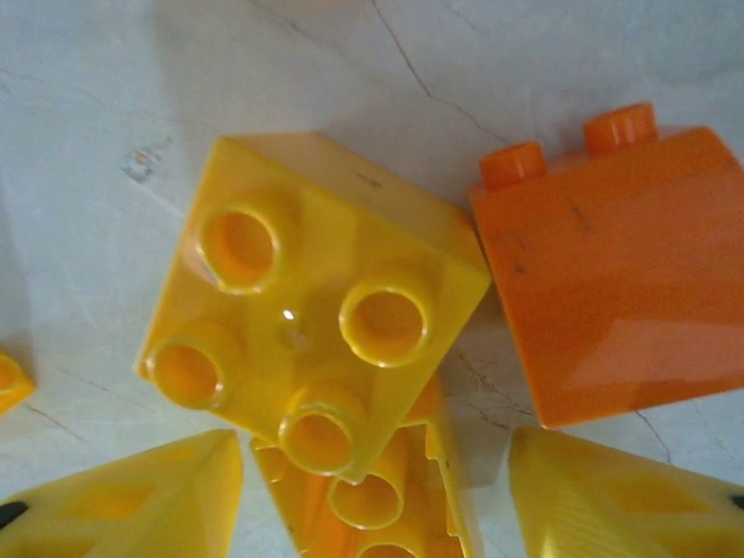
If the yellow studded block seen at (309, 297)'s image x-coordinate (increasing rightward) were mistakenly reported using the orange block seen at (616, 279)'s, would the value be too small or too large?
too large
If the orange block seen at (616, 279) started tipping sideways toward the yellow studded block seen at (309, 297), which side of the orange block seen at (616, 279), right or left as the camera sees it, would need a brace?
left
